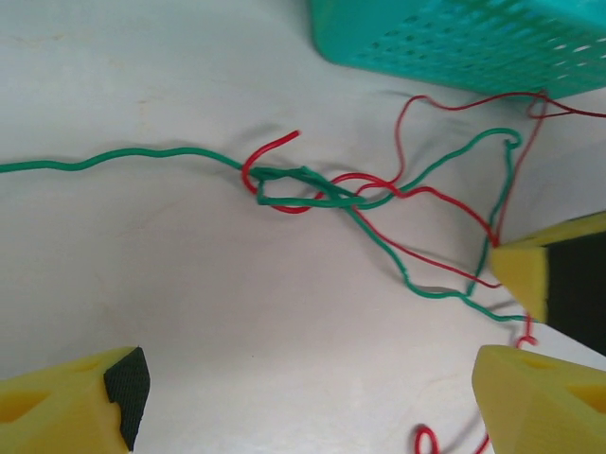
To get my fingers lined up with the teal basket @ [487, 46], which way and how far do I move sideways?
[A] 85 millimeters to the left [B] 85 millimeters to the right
B
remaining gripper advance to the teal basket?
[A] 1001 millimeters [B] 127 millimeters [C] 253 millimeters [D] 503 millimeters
B
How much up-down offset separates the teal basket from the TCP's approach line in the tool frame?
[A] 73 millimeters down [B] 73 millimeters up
B
